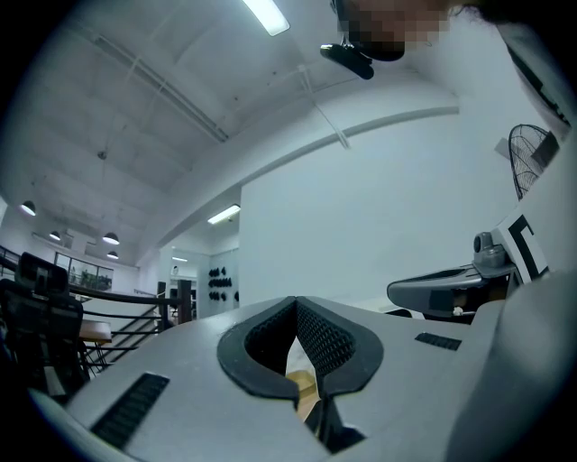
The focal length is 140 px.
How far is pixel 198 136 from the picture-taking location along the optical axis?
1.78 meters

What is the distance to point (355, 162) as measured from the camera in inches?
31.86

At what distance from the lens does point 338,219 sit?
75.7cm

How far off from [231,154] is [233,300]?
307.9 cm

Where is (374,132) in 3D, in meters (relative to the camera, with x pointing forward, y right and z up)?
(0.806, 0.629, 0.739)

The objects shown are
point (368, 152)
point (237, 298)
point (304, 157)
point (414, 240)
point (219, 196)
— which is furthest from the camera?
point (237, 298)

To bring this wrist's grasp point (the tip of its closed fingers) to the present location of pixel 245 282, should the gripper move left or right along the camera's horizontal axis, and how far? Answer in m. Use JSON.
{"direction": "left", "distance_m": 0.332}

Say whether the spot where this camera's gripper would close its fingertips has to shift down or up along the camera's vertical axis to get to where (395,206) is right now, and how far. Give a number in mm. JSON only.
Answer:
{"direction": "up", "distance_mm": 182}

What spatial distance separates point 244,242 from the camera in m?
1.02

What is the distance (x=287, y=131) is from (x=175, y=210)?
90.97 inches

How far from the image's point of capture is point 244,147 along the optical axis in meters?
1.46

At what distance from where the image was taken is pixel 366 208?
70.1 centimetres

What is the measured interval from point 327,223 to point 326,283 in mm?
339

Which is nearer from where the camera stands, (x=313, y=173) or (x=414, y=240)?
(x=414, y=240)

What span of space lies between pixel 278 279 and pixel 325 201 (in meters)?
0.56

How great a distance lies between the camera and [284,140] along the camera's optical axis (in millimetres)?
1147

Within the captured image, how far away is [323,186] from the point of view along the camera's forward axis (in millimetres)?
865

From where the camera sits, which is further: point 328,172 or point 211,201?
point 211,201

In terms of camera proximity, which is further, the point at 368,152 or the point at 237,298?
the point at 237,298

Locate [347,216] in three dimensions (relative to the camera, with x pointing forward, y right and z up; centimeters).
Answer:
(73.7, 31.8, 7.8)

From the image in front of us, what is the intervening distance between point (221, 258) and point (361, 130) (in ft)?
13.26

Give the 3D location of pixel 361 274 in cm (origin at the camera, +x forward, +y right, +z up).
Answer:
(62.0, 34.8, -22.4)

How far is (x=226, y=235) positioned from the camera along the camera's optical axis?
3.64m

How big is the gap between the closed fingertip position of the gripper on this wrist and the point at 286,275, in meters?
0.72

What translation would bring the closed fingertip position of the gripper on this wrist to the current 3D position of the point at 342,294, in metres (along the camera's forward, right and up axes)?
(0.519, 0.249, -0.275)

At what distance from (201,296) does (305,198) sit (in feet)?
13.37

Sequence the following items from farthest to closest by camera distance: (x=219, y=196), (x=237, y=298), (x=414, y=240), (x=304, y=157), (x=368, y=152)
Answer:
(x=237, y=298), (x=219, y=196), (x=304, y=157), (x=368, y=152), (x=414, y=240)
